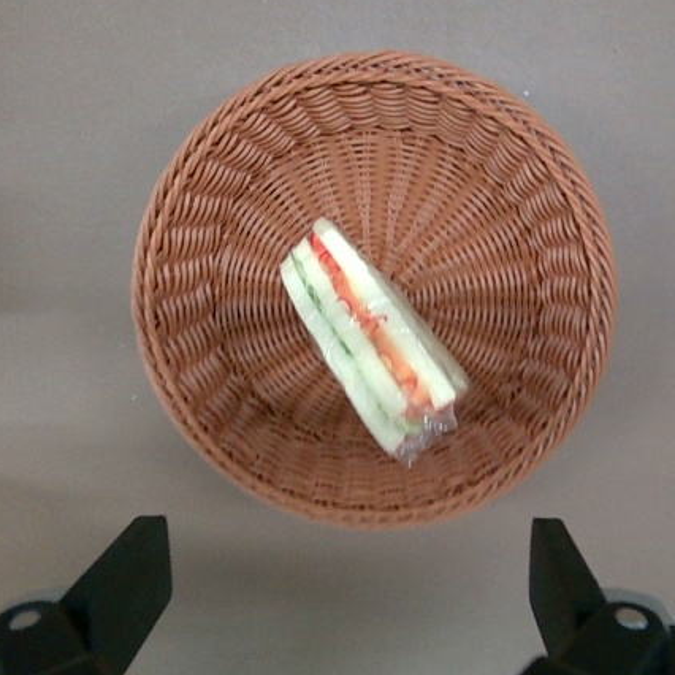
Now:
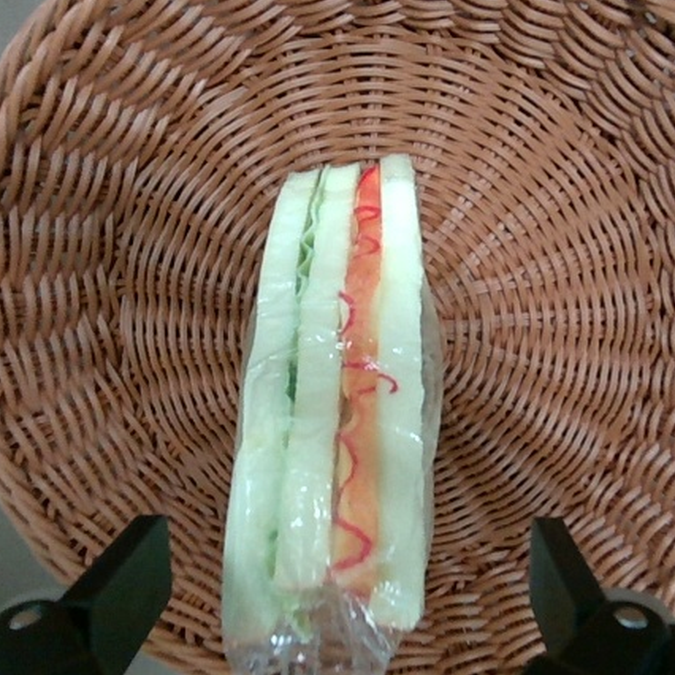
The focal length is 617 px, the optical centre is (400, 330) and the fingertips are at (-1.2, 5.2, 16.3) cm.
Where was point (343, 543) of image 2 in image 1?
[406, 388]
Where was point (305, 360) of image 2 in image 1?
[344, 335]
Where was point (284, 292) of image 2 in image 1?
[315, 316]
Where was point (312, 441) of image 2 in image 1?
[368, 360]
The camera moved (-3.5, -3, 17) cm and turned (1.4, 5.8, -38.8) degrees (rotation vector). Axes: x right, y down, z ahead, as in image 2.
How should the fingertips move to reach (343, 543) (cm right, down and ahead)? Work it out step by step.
Match in image 1: (406, 388)
Lens distortion: small
Without the rotation = (406, 388) rotated by (-1.4, -5.8, 38.8) degrees = (305, 373)
Shift in y = 373 − 543 = -170 px
Pixels from centre = 373 − 330 = 43 px
Depth = (focal length × move down − pixels from centre × move ahead) ÷ shift = (617 × (-3) − 43 × 17) ÷ (-170) = (-1851 − 731) ÷ (-170) = -2582 ÷ (-170) = 15.2 cm
Right of the camera = (x − centre x) × depth ÷ focal length = (343 − 400) × 15.2 ÷ 617 = -1.4 cm
Down from the camera = (y − centre y) × depth ÷ focal length = (543 − 330) × 15.2 ÷ 617 = 5.2 cm
Offset = (right, down, depth) − fingertips = (-1.4, 5.2, 15.2) − (-1.2, 5.2, 16.3) = (-0.2, 0.0, -1.1) cm
Between the fingers? yes
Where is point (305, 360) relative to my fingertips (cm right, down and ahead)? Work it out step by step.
Match in image 1: (344, 335)
Lens distortion: small
Without the rotation = (344, 335) rotated by (-1.4, -5.8, 38.8) degrees = (289, 292)
Shift in y = 292 − 360 = -68 px
Pixels from centre = 292 − 330 = -38 px
Depth = (focal length × move down − pixels from centre × move ahead) ÷ shift = (617 × (-3) − (-38) × 17) ÷ (-68) = (-1851 − (-646)) ÷ (-68) = -1205 ÷ (-68) = 17.7 cm
Right of the camera = (x − centre x) × depth ÷ focal length = (305 − 400) × 17.7 ÷ 617 = -2.7 cm
Down from the camera = (y − centre y) × depth ÷ focal length = (360 − 330) × 17.7 ÷ 617 = 0.9 cm
Offset = (right, down, depth) − fingertips = (-2.7, 0.9, 17.7) − (-1.2, 5.2, 16.3) = (-1.5, -4.3, 1.4) cm
Between the fingers? no
